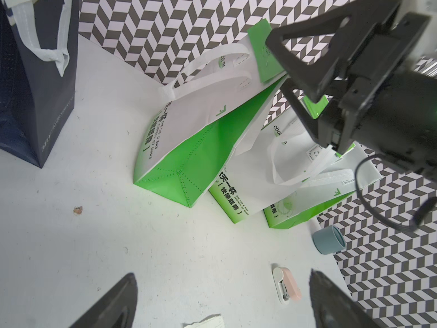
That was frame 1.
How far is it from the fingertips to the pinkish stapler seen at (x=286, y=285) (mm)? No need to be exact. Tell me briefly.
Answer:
Around 395 mm to the pinkish stapler seen at (x=286, y=285).
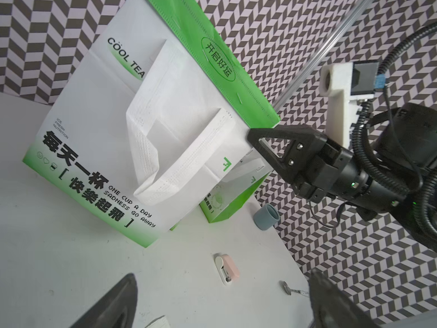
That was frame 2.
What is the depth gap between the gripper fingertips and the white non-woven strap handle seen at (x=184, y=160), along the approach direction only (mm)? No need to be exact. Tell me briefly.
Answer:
Something like 135 mm.
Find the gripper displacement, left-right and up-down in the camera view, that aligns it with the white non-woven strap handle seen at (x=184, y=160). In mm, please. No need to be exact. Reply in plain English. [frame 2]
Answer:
33 mm to the left and 1 mm up in the gripper's frame.
